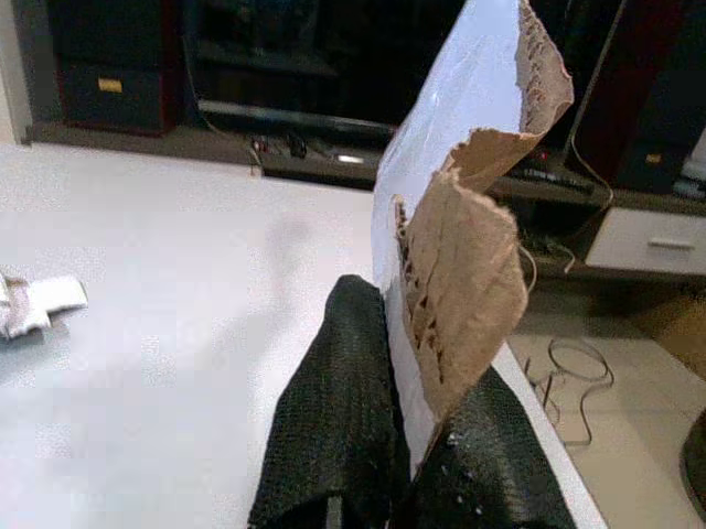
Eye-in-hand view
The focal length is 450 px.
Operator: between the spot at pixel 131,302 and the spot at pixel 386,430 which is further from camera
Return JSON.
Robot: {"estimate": "spot at pixel 131,302"}
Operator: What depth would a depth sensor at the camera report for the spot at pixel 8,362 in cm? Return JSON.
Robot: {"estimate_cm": 25.7}
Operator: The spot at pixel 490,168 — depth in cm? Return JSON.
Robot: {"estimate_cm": 6.9}
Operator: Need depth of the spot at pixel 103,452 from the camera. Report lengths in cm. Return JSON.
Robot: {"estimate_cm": 21.6}
